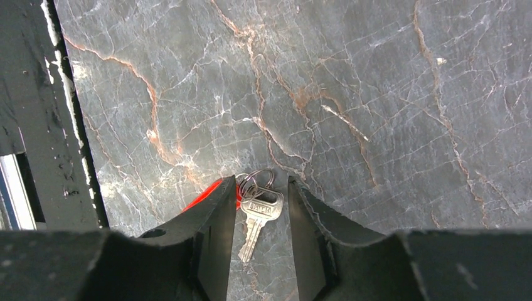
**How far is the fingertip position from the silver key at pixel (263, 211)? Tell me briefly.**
Measured at the fingertips, my distance to the silver key at pixel (263, 211) is 25mm.

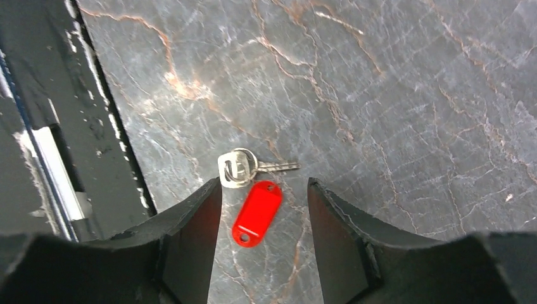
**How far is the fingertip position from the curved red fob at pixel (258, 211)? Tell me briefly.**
Measured at the fingertips, my distance to the curved red fob at pixel (258, 211) is 36mm.

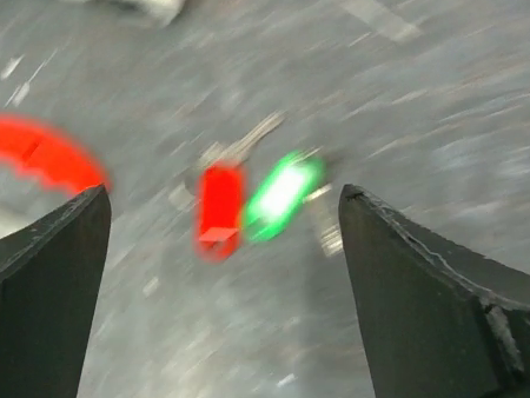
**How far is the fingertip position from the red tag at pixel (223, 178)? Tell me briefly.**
Measured at the fingertips, my distance to the red tag at pixel (223, 178) is 112mm.

